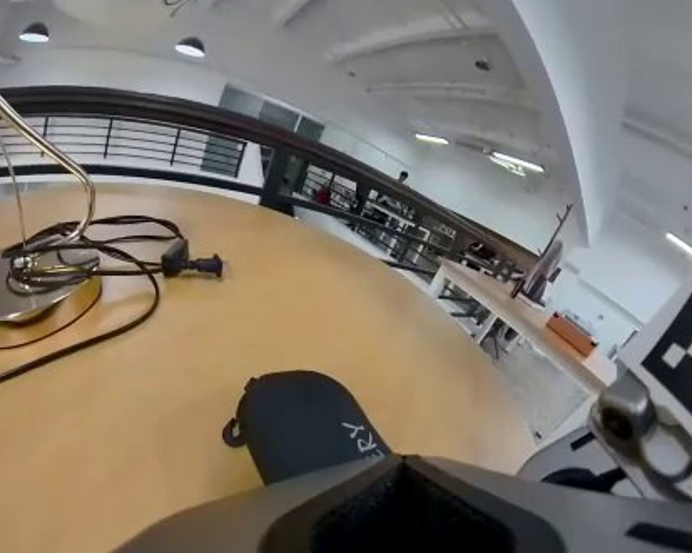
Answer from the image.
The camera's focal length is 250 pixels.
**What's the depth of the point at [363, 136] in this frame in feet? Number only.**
19.9

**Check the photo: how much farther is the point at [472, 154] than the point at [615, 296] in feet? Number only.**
7.9

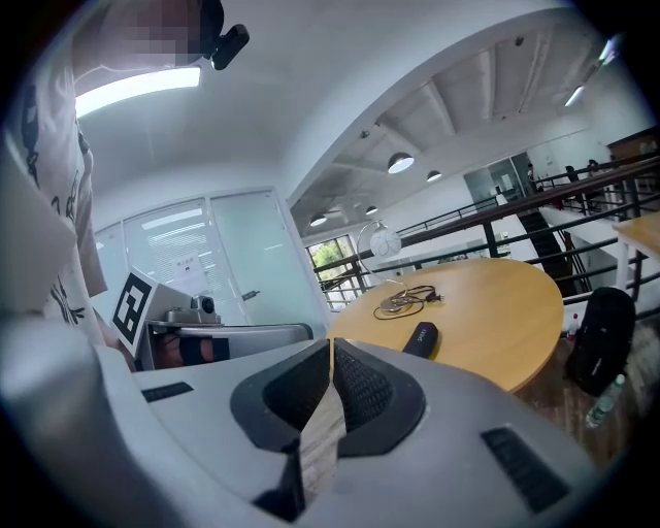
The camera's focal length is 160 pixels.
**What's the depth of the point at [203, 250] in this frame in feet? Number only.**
4.9

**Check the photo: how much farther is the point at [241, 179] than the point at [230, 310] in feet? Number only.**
1.1

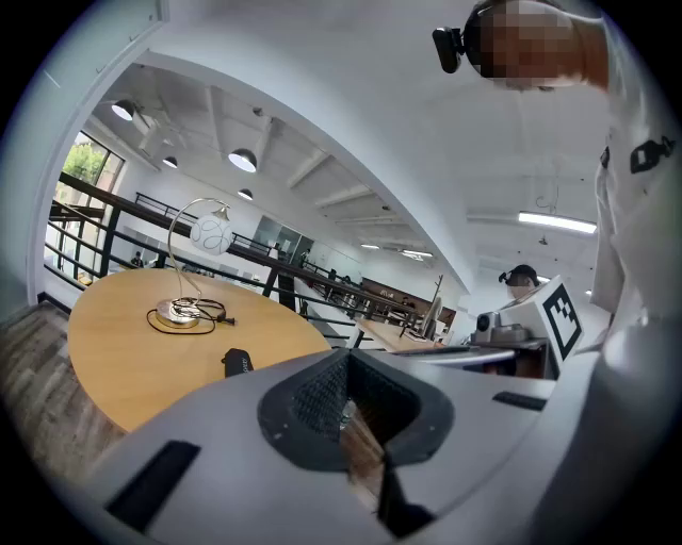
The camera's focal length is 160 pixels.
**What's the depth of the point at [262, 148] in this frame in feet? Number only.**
11.4

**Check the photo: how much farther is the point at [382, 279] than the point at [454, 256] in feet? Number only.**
11.2

